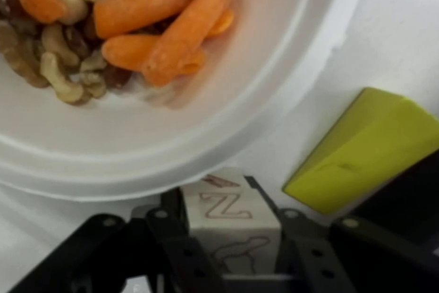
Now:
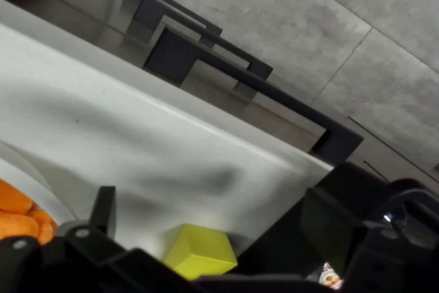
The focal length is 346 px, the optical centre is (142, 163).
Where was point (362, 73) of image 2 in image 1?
hidden
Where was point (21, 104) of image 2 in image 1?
out of view
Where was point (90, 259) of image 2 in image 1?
on the gripper
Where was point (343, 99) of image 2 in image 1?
hidden
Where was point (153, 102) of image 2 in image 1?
out of view
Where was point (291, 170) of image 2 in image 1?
out of view
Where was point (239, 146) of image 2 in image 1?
out of view
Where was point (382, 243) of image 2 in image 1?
on the gripper
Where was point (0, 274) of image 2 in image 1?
on the gripper
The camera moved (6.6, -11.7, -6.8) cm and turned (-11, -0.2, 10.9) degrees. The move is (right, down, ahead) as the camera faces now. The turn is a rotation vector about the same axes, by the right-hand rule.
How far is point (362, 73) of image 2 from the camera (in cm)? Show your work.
Same point in image 1: hidden, so can't triangulate
Estimated depth ≈ 103.1 cm
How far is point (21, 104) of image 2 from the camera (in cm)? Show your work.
Same point in image 1: out of view, so can't triangulate
Estimated depth ≈ 16.2 cm
